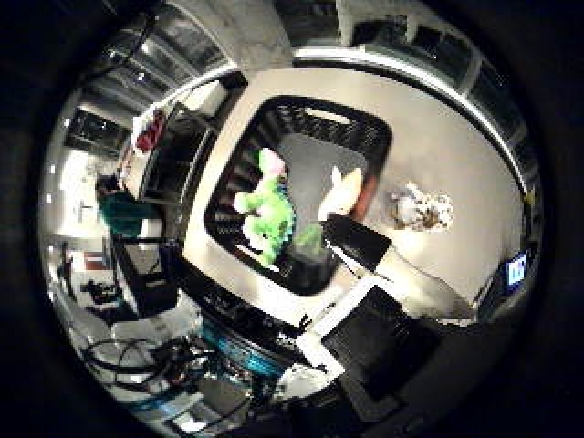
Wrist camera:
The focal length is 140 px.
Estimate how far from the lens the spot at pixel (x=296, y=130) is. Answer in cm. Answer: 37 cm
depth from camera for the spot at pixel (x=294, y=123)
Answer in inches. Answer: 13 in
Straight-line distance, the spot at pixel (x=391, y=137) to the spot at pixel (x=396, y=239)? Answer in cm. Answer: 24 cm
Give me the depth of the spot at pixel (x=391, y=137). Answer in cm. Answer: 19 cm
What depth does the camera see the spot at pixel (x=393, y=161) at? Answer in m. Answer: 0.30 m
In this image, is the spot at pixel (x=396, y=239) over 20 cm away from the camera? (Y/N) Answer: Y
